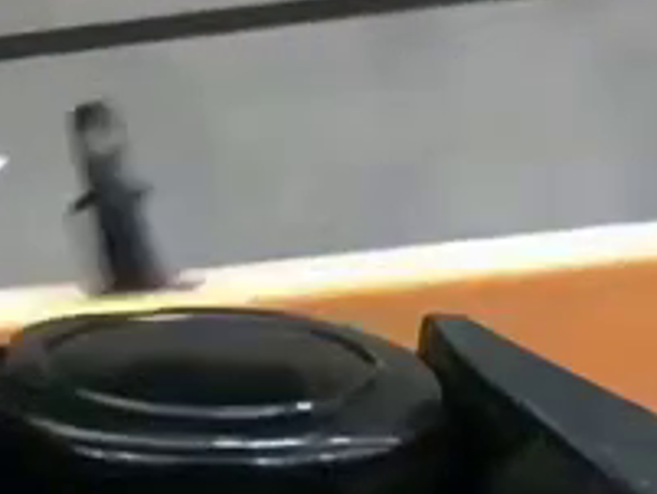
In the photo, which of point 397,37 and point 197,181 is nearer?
point 197,181

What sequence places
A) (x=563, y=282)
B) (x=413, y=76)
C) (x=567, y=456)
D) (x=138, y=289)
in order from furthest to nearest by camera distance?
(x=413, y=76), (x=138, y=289), (x=563, y=282), (x=567, y=456)

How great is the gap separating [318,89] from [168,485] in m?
1.548

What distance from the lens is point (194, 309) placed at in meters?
0.109

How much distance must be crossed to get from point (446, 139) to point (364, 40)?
0.255 m

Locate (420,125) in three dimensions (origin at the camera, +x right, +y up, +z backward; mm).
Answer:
(121, 172, -1547)

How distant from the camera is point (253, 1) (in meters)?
1.770

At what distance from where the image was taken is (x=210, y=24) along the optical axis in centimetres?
173.2

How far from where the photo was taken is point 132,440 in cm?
8.6

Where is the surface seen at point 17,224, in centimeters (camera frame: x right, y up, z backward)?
(-43.5, 3.1, -144.2)

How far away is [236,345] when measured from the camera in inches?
4.03

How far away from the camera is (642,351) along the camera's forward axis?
145mm

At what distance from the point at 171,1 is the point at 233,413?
1765mm

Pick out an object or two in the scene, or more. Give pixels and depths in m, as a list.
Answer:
- black lid [8,479]: 0.087 m

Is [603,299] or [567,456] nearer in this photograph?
[567,456]

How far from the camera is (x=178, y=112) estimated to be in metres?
1.588

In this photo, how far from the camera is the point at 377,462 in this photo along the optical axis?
9.0cm

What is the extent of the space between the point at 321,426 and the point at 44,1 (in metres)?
1.836
